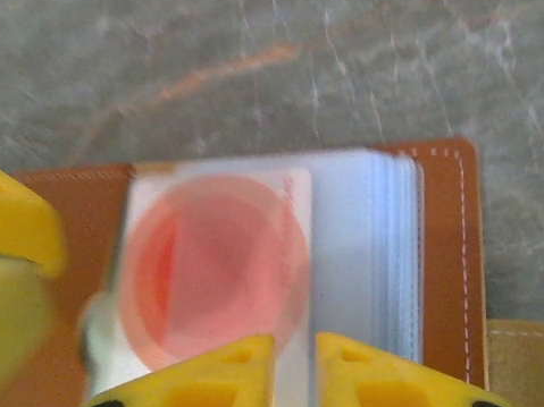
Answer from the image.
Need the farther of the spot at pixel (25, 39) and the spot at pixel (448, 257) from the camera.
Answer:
the spot at pixel (25, 39)
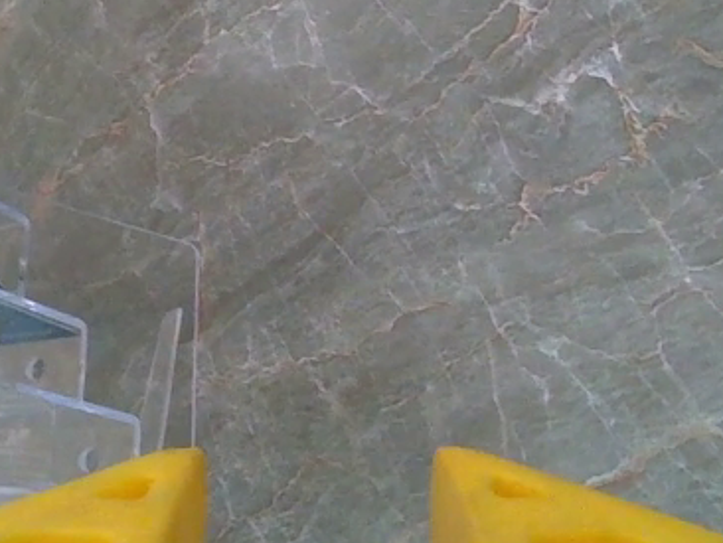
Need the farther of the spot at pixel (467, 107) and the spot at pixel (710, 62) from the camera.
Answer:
the spot at pixel (467, 107)
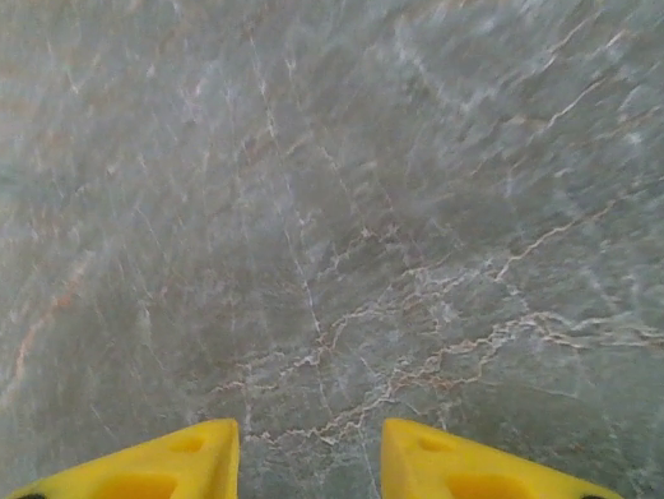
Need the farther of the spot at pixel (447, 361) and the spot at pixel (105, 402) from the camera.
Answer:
the spot at pixel (105, 402)
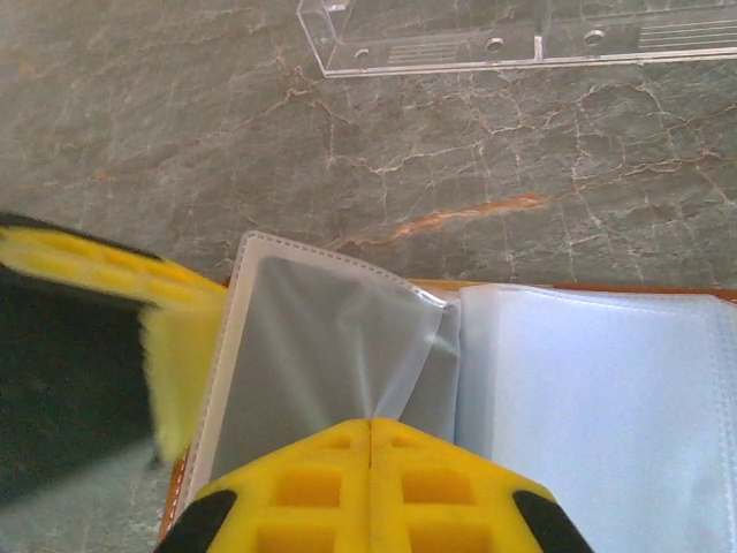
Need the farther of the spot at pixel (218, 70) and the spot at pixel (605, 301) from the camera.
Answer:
the spot at pixel (218, 70)
